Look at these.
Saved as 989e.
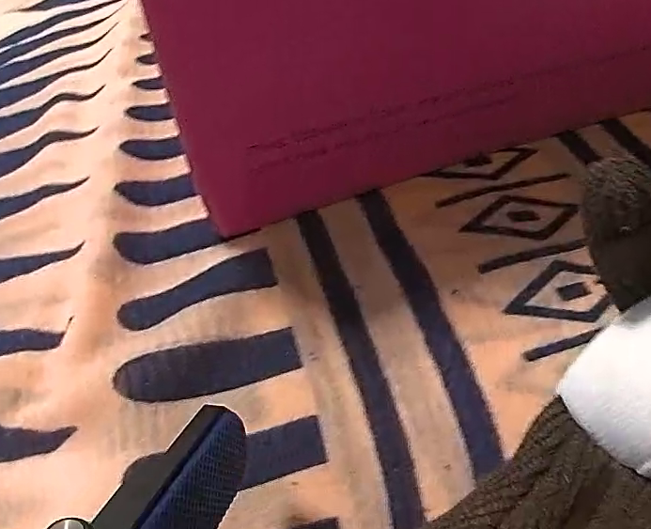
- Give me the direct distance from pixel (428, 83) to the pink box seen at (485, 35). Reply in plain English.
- About 2.3 centimetres apart.
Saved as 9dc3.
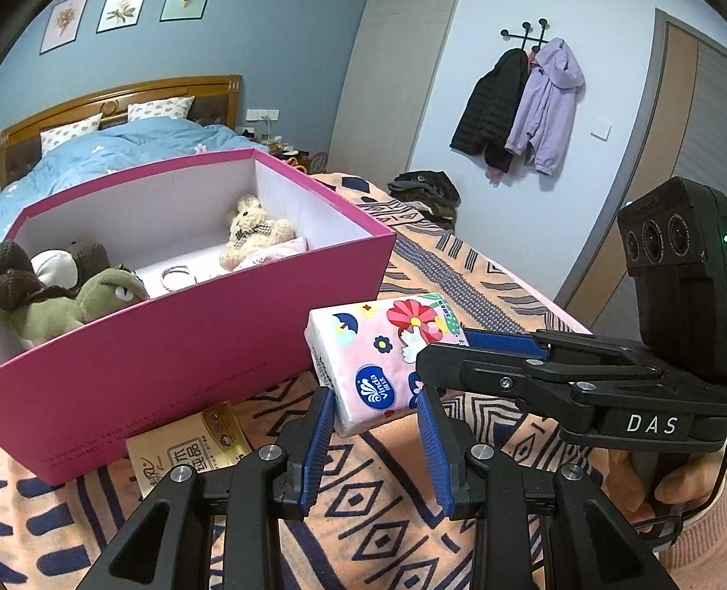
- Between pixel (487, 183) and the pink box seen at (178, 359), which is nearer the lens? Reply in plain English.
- Closer: the pink box seen at (178, 359)
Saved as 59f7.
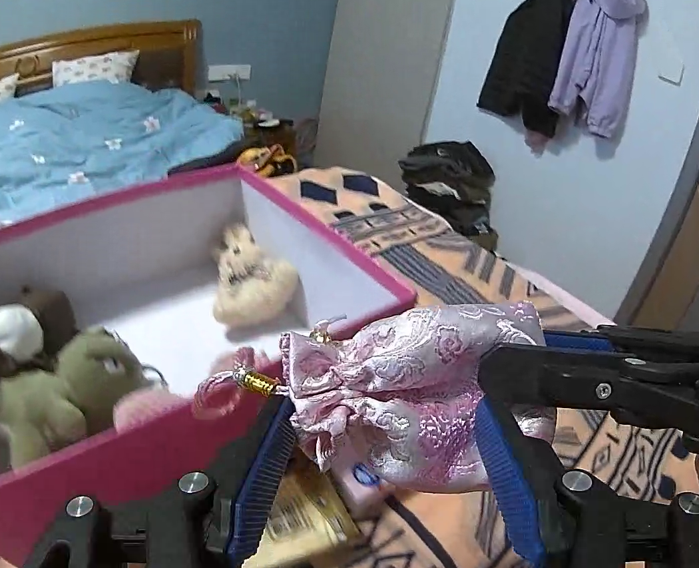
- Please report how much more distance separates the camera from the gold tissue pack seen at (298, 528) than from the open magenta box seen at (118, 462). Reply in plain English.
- About 4.7 centimetres further away.
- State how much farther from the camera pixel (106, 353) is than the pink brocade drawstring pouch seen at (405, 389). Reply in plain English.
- Pixel (106, 353) sits 11.3 centimetres further back.
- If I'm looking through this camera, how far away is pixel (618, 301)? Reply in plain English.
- Pixel (618, 301) sits about 129.9 centimetres away.
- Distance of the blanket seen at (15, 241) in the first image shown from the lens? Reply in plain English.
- Depth: 21.0 centimetres.
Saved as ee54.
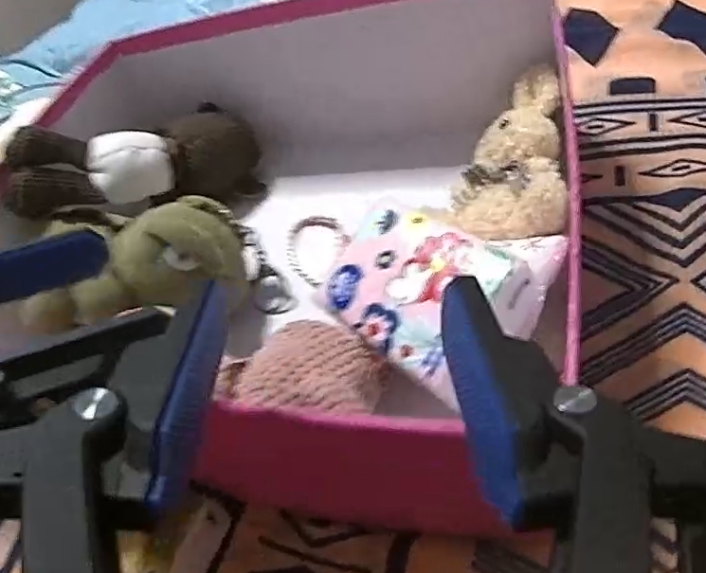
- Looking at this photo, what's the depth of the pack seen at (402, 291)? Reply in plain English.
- It's about 20.6 centimetres away.
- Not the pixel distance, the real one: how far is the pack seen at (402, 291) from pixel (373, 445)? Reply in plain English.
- Close to 8.2 centimetres.
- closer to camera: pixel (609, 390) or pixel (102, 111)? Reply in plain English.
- It's pixel (609, 390).
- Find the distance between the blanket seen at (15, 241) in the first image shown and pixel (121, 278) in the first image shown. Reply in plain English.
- That's roughly 6.6 centimetres.
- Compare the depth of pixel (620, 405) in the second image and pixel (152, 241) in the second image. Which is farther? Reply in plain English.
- That would be pixel (152, 241) in the second image.
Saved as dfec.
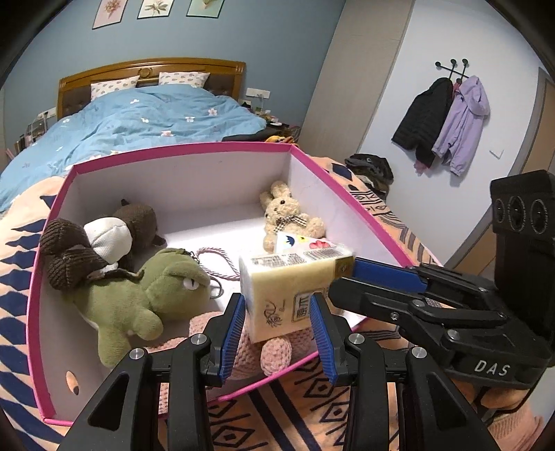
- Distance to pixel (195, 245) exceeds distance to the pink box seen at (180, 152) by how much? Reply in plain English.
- Around 3.8 centimetres deeper.
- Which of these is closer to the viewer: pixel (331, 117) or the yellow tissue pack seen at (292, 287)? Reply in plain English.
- The yellow tissue pack seen at (292, 287), I think.
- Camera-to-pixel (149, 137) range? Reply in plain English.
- Pixel (149, 137) sits about 63.2 centimetres away.
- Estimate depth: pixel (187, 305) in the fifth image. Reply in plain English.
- It's about 15.5 centimetres away.
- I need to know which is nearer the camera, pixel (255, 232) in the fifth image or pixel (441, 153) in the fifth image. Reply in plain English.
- Should be pixel (255, 232) in the fifth image.
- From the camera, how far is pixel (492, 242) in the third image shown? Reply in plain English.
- Roughly 165.8 centimetres from the viewpoint.
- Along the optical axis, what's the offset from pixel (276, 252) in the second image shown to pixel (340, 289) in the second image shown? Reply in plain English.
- That's about -6.3 centimetres.
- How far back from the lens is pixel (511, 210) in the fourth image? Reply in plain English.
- Roughly 24.0 centimetres.
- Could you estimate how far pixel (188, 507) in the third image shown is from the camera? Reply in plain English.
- Roughly 6.7 centimetres from the viewpoint.
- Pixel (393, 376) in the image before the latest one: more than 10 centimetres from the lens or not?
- Yes.
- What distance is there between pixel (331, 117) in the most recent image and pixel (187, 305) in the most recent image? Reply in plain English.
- Somewhere around 215.2 centimetres.
